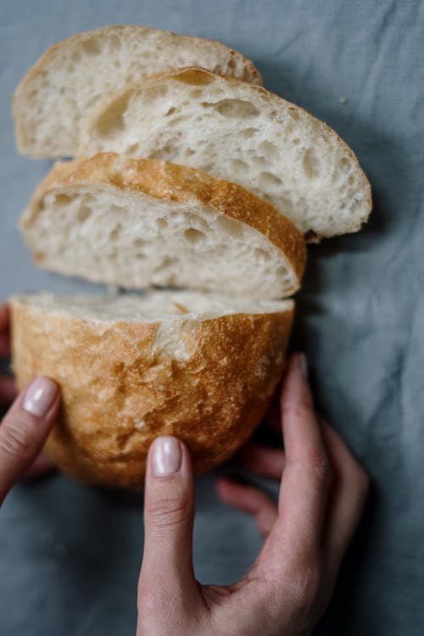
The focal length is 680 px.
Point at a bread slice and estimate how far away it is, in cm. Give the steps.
Position in the image: (237, 144)
Opposite edges: (104, 98), (369, 192)
Size in the image = √((369 - 104)² + (192 - 98)²) = 281 px
Real size ≈ 12.3 cm
Distance = focal length · real size / size in the image = 680 · 12.3 / 281 = 29.8 cm
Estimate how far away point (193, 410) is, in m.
0.290
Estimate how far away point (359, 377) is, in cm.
33.7
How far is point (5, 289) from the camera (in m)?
0.383
